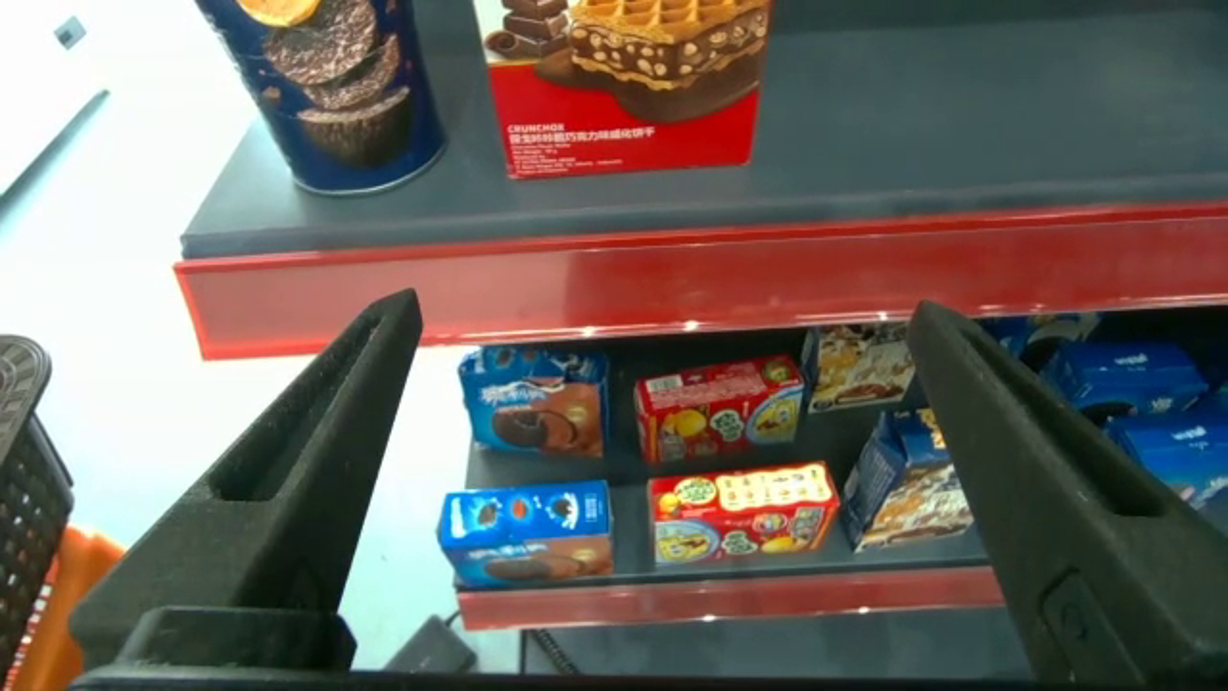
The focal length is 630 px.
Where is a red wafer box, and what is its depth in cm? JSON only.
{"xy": [622, 79], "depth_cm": 22.1}
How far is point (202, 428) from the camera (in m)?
1.366
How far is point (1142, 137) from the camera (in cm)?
25.0
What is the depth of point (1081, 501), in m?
0.081
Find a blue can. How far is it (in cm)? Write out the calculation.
Location: (327, 87)
Edge pixels: (255, 103), (419, 62)
Apparent size = sqrt((419 - 255)^2 + (103 - 62)^2) = 169 px
Physical size ≈ 6.1 cm
Distance from the camera = focal length * physical size / apparent size = 630 * 6.1 / 169 = 22.7 cm
